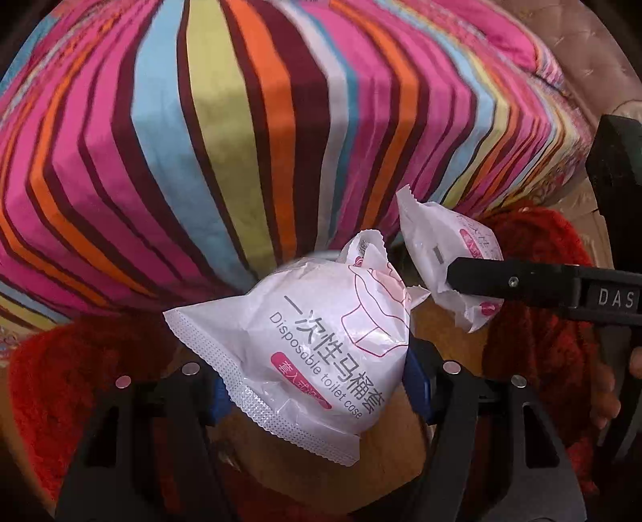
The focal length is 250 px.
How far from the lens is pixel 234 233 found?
0.206 metres

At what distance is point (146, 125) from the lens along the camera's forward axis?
95 millimetres

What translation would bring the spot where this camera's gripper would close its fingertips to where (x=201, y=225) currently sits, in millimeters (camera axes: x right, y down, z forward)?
(-92, -63, 46)

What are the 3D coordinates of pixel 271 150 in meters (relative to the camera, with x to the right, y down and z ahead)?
(-0.030, -0.070, 0.144)

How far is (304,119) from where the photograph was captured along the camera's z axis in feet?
0.433

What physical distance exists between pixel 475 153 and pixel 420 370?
257mm

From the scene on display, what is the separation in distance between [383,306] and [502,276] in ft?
0.188

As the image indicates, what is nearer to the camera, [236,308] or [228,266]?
[236,308]

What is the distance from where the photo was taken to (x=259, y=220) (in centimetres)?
20.5

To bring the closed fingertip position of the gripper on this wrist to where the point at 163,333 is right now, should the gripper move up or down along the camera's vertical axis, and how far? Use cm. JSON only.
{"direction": "down", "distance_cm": 8.0}

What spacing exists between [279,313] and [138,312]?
30.0 centimetres

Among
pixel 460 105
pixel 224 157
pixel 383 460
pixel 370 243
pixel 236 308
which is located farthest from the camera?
pixel 383 460

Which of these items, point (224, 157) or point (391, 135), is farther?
point (391, 135)

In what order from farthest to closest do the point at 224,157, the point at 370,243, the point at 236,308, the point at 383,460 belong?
the point at 383,460 → the point at 224,157 → the point at 370,243 → the point at 236,308

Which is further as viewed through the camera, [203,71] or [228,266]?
[228,266]

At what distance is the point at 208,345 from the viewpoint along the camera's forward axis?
0.080 m

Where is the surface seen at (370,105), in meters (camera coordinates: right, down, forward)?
(0.034, -0.103, 0.137)

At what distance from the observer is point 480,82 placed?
6.36 inches

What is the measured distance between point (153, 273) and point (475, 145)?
354mm

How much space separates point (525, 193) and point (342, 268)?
0.631 meters

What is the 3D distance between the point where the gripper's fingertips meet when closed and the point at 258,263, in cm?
16.3

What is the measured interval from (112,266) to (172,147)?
0.427ft

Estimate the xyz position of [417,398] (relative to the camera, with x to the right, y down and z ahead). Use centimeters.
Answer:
(3.3, 4.6, 6.9)

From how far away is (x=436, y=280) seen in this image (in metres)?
0.121

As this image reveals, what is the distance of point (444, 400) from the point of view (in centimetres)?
6.1

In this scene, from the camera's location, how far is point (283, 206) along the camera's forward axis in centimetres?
20.1

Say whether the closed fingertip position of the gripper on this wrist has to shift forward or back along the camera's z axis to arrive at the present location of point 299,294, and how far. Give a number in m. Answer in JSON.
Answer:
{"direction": "back", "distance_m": 0.046}
